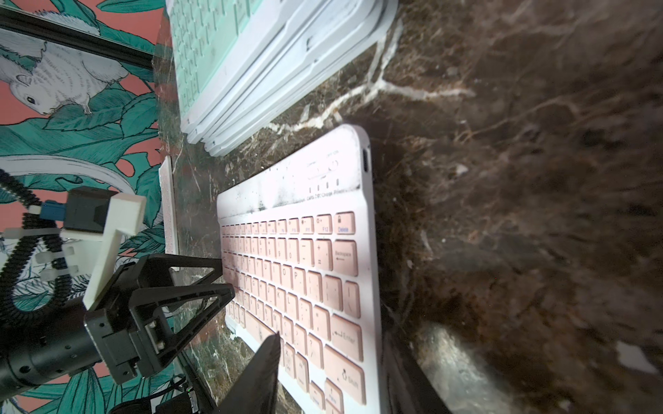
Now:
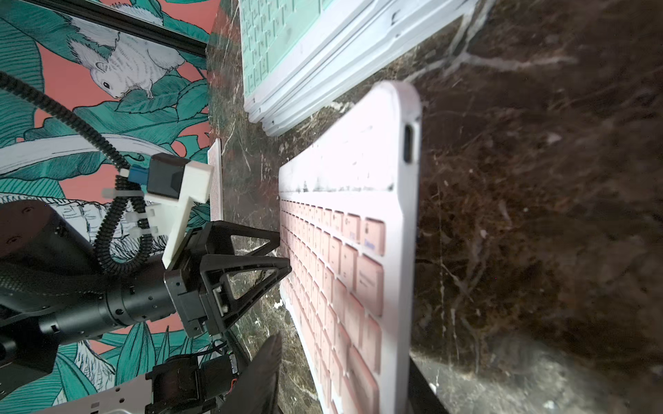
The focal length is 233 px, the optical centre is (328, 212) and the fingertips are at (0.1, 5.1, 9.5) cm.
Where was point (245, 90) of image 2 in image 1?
[181, 110]
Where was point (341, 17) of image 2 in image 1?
[257, 40]
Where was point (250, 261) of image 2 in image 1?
[189, 290]
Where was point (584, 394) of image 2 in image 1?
out of view
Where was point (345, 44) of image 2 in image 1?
[266, 67]
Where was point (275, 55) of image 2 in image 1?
[203, 75]
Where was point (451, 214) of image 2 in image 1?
[381, 243]
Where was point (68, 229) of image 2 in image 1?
out of view
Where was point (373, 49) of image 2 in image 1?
[296, 73]
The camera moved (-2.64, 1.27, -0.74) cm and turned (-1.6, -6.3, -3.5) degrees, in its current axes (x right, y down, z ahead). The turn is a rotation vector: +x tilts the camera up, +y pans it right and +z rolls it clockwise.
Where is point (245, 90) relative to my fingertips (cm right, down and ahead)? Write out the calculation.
Match in image 1: (181, 110)
Lens distortion: small
Corrected for the turn = (181, 110) rotated by (1.6, 6.3, 3.5) degrees = (219, 101)
Shift in x = 219 − 245 = -26 px
Pixels from centre = 219 − 328 = -109 px
Depth = (focal length × move right − pixels from centre × move ahead) ÷ shift = (233 × (-2.64) − (-109) × (-0.74)) ÷ (-26) = (-615.12 − 80.66) ÷ (-26) = -695.78 ÷ (-26) = 26.8 cm
Right of the camera ≈ -9.5 cm
Down from the camera ≈ -13.2 cm
From the fingertips = (right, down, depth) − fingertips = (-9.5, -13.2, 26.8) − (0.1, 5.1, 9.5) = (-9.6, -18.3, 17.3) cm
Between the fingers? no
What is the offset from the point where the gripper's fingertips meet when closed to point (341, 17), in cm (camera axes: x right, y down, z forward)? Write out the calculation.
Match in image 1: (257, 40)
Lens distortion: small
Corrected for the turn = (257, 40) rotated by (1.6, 6.3, 3.5) degrees = (294, 31)
Shift in x = 294 − 341 = -47 px
Pixels from centre = 294 − 328 = -34 px
Depth = (focal length × move right − pixels from centre × move ahead) ÷ shift = (233 × (-2.64) − (-34) × (-0.74)) ÷ (-47) = (-615.12 − 25.16) ÷ (-47) = -640.28 ÷ (-47) = 13.6 cm
Right of the camera ≈ 0.8 cm
Down from the camera ≈ -10.7 cm
From the fingertips = (right, down, depth) − fingertips = (0.8, -10.7, 13.6) − (0.1, 5.1, 9.5) = (0.7, -15.8, 4.1) cm
Between the fingers? no
